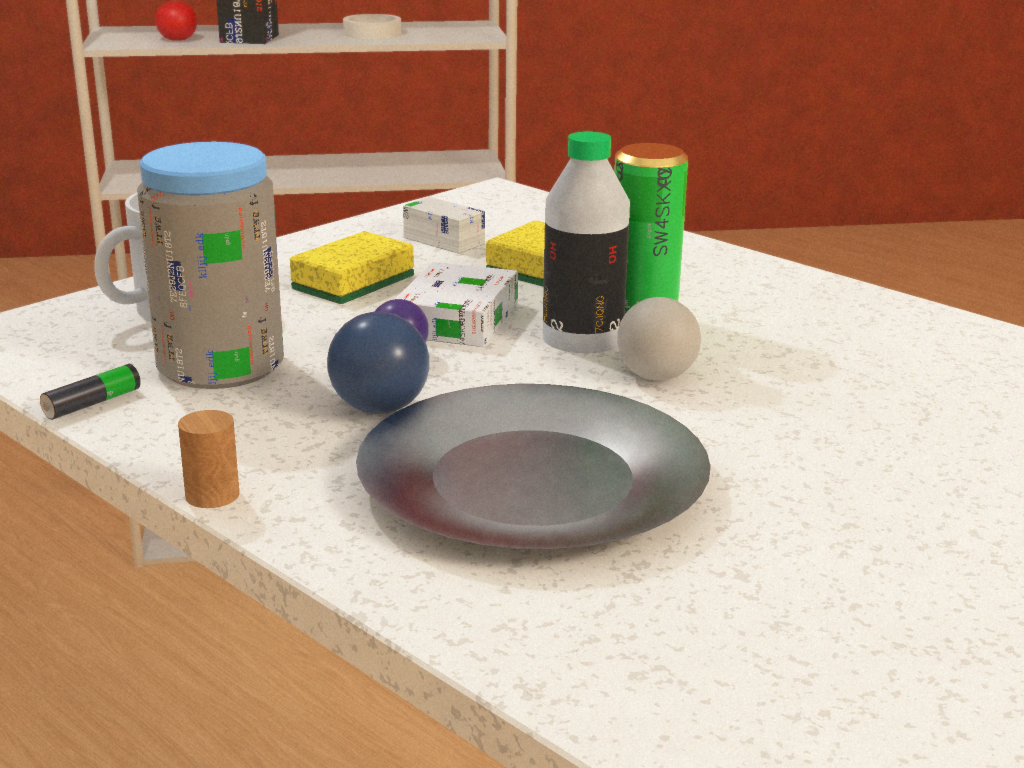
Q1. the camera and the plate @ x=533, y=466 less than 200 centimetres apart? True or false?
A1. true

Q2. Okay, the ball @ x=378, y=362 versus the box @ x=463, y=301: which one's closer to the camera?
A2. The ball is closer.

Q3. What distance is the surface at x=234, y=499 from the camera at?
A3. That's 79.4 centimetres.

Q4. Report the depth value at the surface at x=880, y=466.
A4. 84.1 centimetres or so.

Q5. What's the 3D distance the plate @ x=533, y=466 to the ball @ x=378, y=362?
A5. I'd say 12.0 centimetres.

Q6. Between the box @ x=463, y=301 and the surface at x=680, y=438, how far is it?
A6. About 23.9 centimetres apart.

